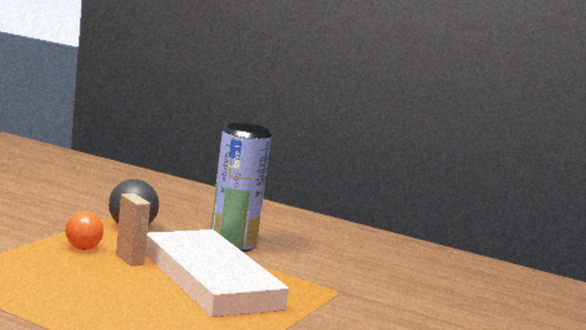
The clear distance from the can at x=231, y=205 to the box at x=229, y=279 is 0.8 centimetres.
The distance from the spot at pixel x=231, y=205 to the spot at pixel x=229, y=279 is 14.2 centimetres.
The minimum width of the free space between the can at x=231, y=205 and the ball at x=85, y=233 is 12.5 centimetres.
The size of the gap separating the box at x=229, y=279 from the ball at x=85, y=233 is 4.4 centimetres.
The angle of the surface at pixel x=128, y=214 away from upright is 0°.
